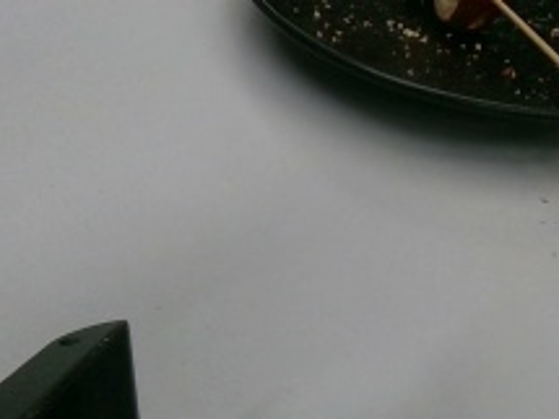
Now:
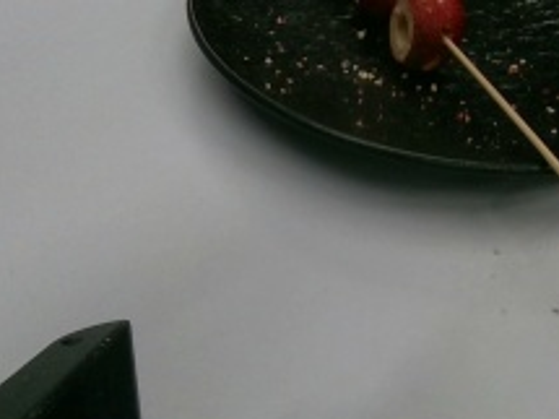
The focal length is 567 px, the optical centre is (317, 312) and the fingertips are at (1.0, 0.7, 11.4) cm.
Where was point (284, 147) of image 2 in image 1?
[330, 98]
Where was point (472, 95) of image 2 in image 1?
[517, 54]
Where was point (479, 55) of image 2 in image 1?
[521, 20]
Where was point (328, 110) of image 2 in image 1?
[377, 60]
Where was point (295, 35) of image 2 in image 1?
out of view
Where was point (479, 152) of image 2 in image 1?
[529, 101]
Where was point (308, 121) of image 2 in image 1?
[357, 64]
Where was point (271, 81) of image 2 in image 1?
[321, 31]
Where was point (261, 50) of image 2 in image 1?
[309, 5]
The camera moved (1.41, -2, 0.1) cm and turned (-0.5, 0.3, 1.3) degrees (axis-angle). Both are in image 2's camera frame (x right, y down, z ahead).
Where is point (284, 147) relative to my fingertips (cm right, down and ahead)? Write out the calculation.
Same point in image 1: (330, 98)
Lens distortion: small
With the camera's turn undone = (330, 98) rotated by (0.5, -0.3, -1.3) degrees = (322, 92)
Disparity in y = 92 − 147 = -55 px
Pixels from centre = 92 − 312 = -220 px
Depth = (focal length × move down − pixels from centre × move ahead) / disparity = (567 × (-2) − (-220) × 0.1) / (-55) = (-1134 − (-22)) / (-55) = -1112 / (-55) = 20.2 cm
Right of the camera = (x − centre x) × depth / focal length = (284 − 317) × 20.2 / 567 = -1.2 cm
Down from the camera = (y − centre y) × depth / focal length = (147 − 312) × 20.2 / 567 = -5.9 cm
From the fingertips = (right, down, depth) − fingertips = (-1.2, -5.9, 20.2) − (1.0, 0.7, 11.4) = (-2.2, -6.6, 8.8) cm
Is that point where the fingertips would close? no
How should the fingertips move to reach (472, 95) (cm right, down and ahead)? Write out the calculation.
Same point in image 1: (517, 54)
Lens distortion: small
With the camera's turn undone = (517, 54) rotated by (0.5, -0.3, -1.3) degrees = (509, 44)
Disparity in y = 44 − 95 = -51 px
Pixels from centre = 44 − 312 = -268 px
Depth = (focal length × move down − pixels from centre × move ahead) / disparity = (567 × (-2) − (-268) × 0.1) / (-51) = (-1134 − (-26.8)) / (-51) = -1107.2 / (-51) = 21.7 cm
Right of the camera = (x − centre x) × depth / focal length = (472 − 317) × 21.7 / 567 = 5.9 cm
Down from the camera = (y − centre y) × depth / focal length = (95 − 312) × 21.7 / 567 = -8.3 cm
From the fingertips = (right, down, depth) − fingertips = (5.9, -8.3, 21.7) − (1.0, 0.7, 11.4) = (4.9, -9.0, 10.3) cm
Is that point where the fingertips would close? no
